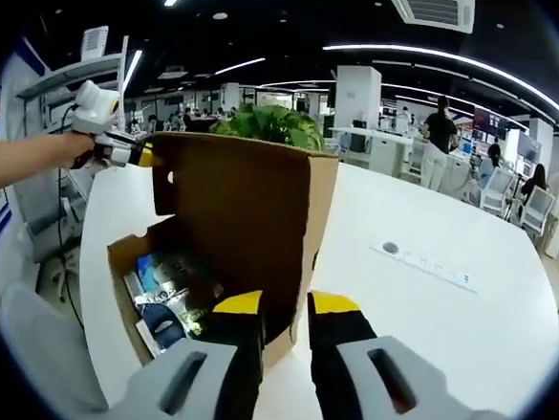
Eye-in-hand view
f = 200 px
Estimate, in the real 3D scene, the distance from pixel (156, 140) to pixel (322, 80). Use m. Just the number.
6.374
Which is closer to the camera if you compare pixel (412, 141) and pixel (156, 140)?
pixel (156, 140)
Relative to the camera, is pixel (322, 80) nearer than pixel (414, 180)? (Y/N)
N
What's the distance from my viewpoint to pixel (285, 131) in m? Just the number.
0.559
In this picture, how far from the camera is pixel (139, 279) in m? Just the number.
0.273
Pixel (139, 279) is how far from pixel (285, 131) in m? Just the number.
0.522
